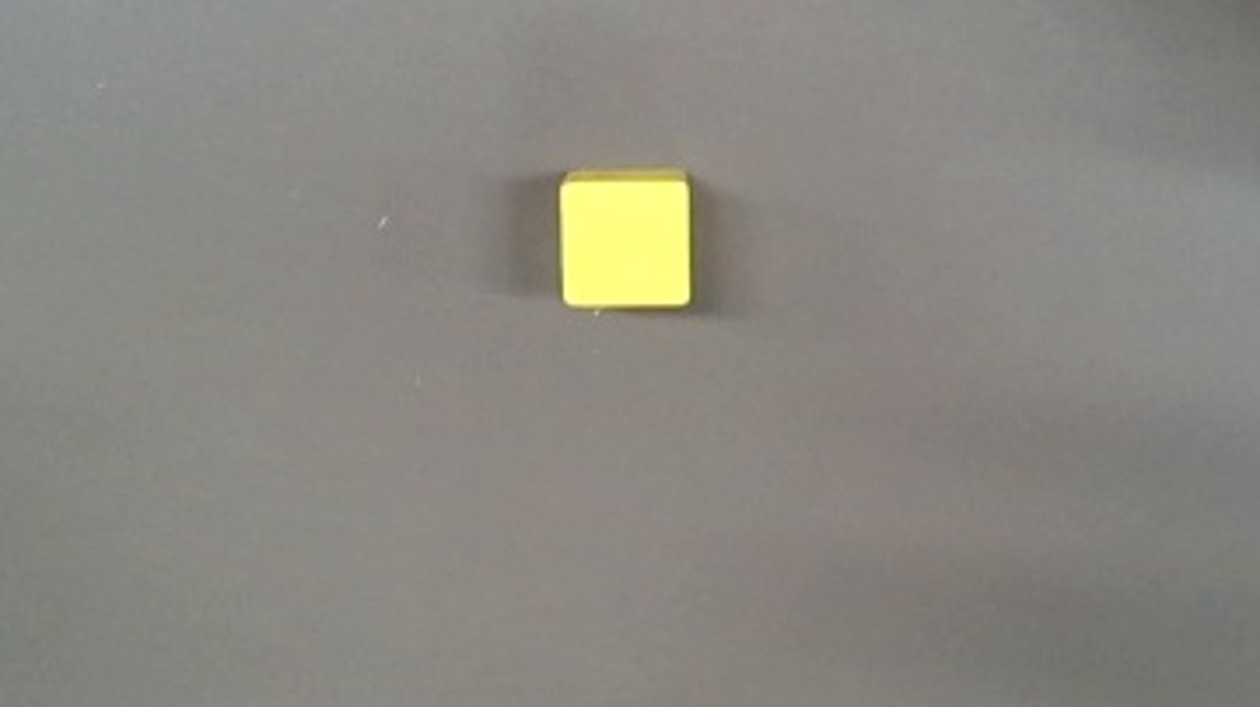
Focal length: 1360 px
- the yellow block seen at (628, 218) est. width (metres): 0.049
